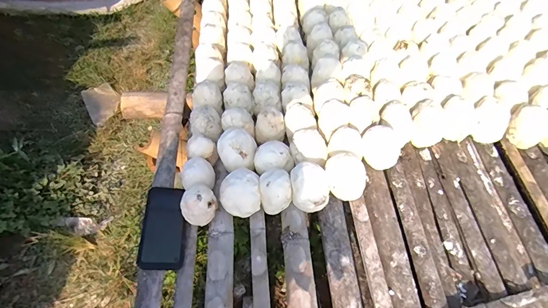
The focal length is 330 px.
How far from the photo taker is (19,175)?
146.1cm

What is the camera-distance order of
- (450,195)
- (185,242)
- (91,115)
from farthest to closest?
1. (91,115)
2. (450,195)
3. (185,242)

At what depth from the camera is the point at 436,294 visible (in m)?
0.591

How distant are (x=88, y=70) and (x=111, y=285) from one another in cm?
125.9

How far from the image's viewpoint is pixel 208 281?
0.588 meters

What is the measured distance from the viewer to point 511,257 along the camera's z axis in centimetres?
62.2

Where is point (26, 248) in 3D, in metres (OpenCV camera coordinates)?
(-1.013, 0.386, 1.337)

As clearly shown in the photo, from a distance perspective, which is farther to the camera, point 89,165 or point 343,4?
point 89,165

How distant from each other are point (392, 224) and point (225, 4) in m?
0.819

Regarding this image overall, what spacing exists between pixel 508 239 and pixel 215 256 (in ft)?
1.916

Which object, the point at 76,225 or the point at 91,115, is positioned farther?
the point at 91,115

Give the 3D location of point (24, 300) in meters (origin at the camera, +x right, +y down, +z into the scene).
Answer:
(-0.960, 0.564, 1.251)

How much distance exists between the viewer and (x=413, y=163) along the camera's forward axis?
2.485 feet

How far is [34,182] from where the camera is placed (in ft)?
4.867

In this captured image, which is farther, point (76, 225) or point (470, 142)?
point (76, 225)

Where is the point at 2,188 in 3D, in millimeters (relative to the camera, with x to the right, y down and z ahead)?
(-1140, 145, 1370)

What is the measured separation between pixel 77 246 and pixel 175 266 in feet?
3.225

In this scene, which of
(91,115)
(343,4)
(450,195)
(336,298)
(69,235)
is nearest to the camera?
(336,298)

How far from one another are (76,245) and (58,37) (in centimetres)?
131.6

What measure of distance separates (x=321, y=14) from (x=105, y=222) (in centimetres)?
122.4

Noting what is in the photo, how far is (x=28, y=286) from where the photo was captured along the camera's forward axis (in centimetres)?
128.5

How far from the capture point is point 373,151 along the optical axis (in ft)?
2.297

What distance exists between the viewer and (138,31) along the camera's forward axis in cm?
210.6
